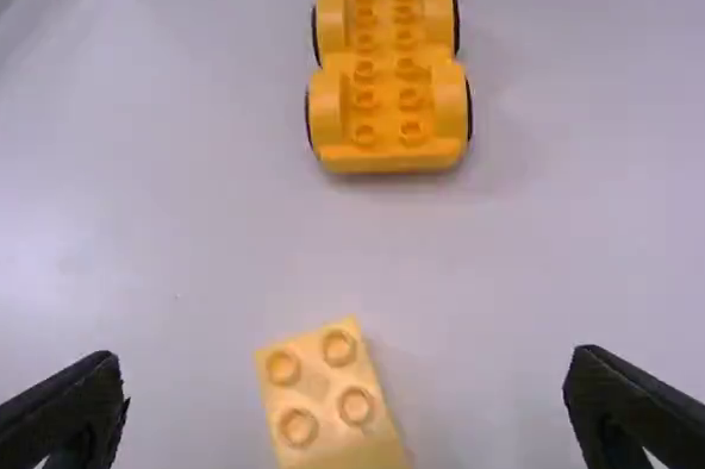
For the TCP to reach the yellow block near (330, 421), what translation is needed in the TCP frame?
0.4 cm left, 3.0 cm down, 1.3 cm forward
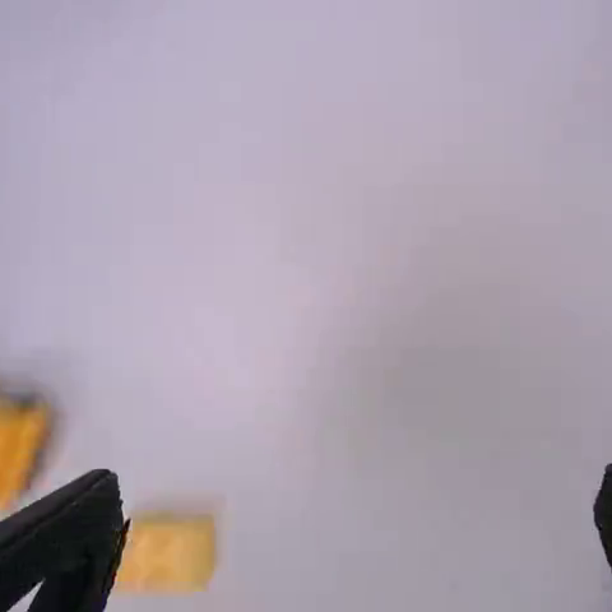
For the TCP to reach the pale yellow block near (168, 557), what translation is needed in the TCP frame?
10.5 cm left, 16.8 cm down, 11.6 cm forward
